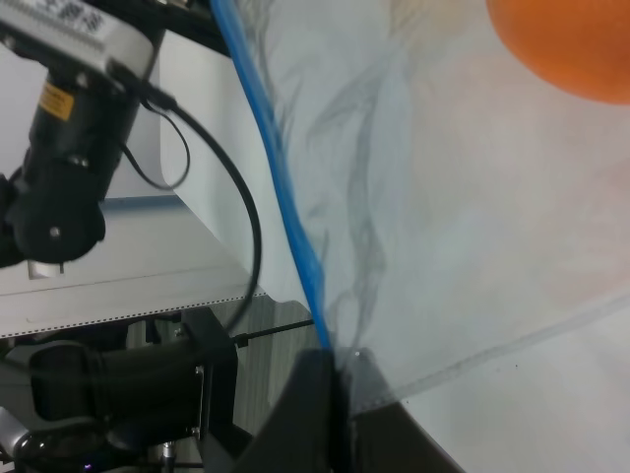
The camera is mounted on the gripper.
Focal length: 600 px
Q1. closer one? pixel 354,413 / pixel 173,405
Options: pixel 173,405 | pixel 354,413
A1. pixel 354,413

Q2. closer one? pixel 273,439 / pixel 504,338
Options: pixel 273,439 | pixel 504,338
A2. pixel 273,439

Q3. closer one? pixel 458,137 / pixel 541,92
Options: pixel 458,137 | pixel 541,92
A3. pixel 541,92

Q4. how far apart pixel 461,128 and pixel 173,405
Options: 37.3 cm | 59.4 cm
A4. 37.3 cm

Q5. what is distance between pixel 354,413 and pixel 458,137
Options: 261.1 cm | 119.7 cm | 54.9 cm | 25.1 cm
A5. 25.1 cm

